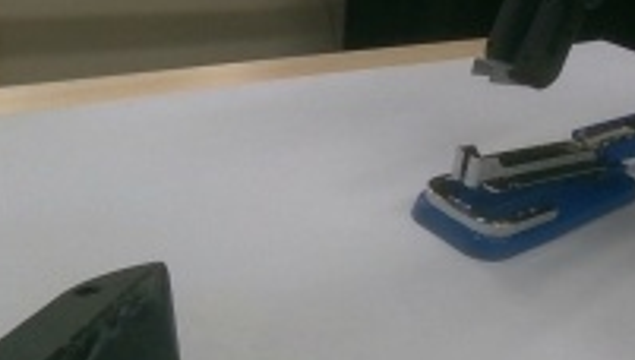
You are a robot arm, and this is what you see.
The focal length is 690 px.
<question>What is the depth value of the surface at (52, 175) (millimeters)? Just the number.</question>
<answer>332</answer>
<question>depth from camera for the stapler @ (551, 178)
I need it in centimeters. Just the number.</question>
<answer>32.5</answer>
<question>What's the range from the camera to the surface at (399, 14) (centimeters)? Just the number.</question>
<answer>162.5</answer>
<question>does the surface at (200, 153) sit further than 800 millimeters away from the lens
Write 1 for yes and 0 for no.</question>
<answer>0</answer>
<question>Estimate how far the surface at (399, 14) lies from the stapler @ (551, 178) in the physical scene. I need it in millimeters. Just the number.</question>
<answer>1358</answer>
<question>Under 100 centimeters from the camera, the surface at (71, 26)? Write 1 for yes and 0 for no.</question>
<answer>0</answer>
